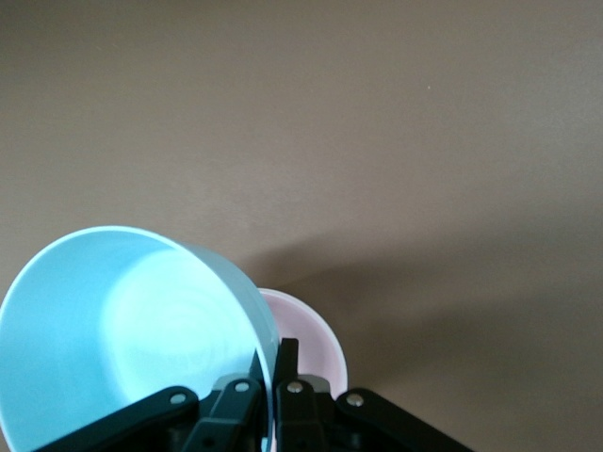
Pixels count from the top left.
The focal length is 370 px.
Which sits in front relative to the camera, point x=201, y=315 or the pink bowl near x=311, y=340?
Going with point x=201, y=315.
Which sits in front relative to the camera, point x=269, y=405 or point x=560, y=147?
Going with point x=269, y=405.
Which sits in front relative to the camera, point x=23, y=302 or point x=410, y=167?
Going with point x=23, y=302.
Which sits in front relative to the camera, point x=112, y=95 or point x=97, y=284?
Going with point x=97, y=284.
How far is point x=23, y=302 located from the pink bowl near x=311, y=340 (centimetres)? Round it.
Roughly 17 centimetres.
